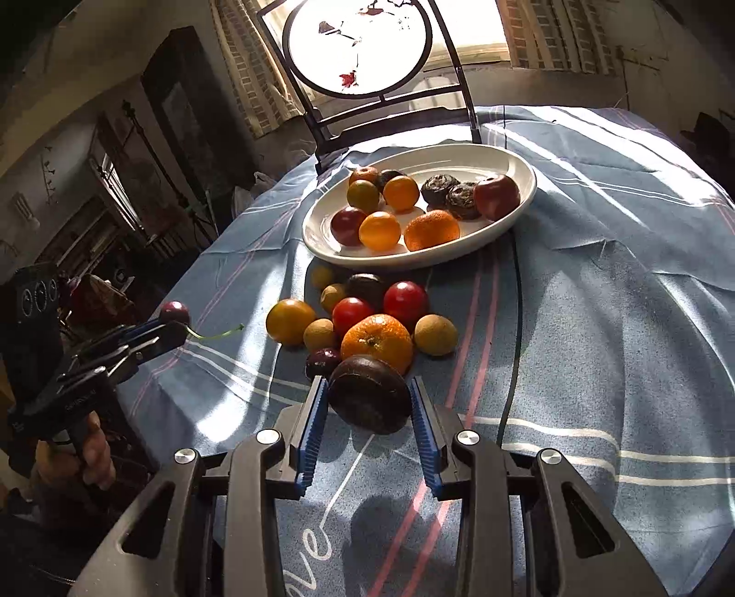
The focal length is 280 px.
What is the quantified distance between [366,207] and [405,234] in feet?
0.40

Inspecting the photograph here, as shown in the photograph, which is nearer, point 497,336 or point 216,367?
point 497,336

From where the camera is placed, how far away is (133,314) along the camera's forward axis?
215.1 centimetres

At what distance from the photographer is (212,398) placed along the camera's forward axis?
21.3 cm

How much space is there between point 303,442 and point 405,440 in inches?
3.14

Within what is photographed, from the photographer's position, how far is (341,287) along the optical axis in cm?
22.2

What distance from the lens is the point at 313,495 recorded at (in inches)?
5.03

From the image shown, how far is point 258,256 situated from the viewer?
0.38 m

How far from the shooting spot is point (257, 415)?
18.9cm

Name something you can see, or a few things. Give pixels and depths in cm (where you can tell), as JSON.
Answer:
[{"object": "black cable", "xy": [520, 321]}, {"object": "white oval plate", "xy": [524, 193]}, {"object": "dark brown passion fruit", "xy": [370, 400], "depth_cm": 11.0}]

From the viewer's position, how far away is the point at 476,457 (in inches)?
2.66

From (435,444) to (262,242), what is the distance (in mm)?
406

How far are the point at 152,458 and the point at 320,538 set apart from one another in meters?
0.20

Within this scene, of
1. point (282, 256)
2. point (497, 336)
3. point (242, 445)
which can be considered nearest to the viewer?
point (242, 445)

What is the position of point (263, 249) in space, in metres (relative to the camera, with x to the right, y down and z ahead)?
(-0.155, -0.093, 0.386)

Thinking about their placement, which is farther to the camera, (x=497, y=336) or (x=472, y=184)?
(x=472, y=184)

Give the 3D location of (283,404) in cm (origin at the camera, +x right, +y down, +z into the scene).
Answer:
(-6.2, 6.6, 19.1)

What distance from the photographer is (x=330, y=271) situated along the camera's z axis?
255mm
